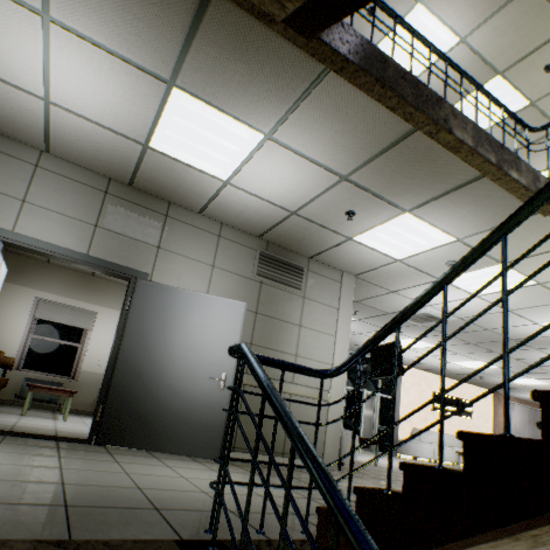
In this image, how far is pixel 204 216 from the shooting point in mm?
5577

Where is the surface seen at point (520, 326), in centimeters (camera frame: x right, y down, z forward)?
(516, 113, 812)

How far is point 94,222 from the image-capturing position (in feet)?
15.5

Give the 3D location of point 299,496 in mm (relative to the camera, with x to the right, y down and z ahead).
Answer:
(214, 1962, 3122)

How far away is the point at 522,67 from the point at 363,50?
5.34m

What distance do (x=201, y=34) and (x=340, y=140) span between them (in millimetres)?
1536

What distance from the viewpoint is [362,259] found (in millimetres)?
6189

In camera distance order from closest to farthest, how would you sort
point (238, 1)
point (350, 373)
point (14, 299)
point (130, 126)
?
point (238, 1) < point (130, 126) < point (14, 299) < point (350, 373)

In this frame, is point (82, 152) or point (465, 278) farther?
point (465, 278)

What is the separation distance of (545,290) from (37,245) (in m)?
7.45

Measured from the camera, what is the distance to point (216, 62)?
10.5 feet

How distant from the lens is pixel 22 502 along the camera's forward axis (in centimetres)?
176

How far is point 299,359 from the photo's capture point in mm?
5827

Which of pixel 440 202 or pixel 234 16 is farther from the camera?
pixel 440 202

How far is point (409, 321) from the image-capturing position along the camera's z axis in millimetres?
8744

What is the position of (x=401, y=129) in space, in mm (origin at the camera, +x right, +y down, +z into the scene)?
(1124, -1290, 3597)

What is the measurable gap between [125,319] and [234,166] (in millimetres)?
2294

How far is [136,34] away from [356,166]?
2.33m

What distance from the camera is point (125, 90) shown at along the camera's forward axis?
3574 mm

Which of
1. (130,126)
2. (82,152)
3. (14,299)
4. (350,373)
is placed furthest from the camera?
(350,373)

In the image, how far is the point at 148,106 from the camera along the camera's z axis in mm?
3724

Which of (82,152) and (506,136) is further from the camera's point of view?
(506,136)

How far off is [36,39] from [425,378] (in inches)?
594
